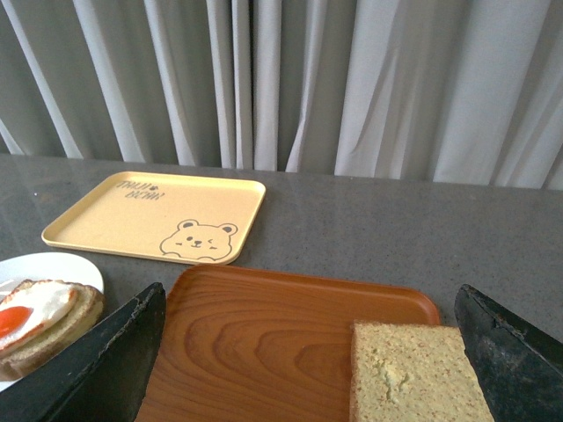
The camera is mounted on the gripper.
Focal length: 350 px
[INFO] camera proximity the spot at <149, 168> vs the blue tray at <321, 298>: No blue tray visible
[INFO] wooden tray (x, y): <264, 334>
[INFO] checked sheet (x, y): Not in frame
[INFO] the spot at <314, 172> depth: 27.5 inches
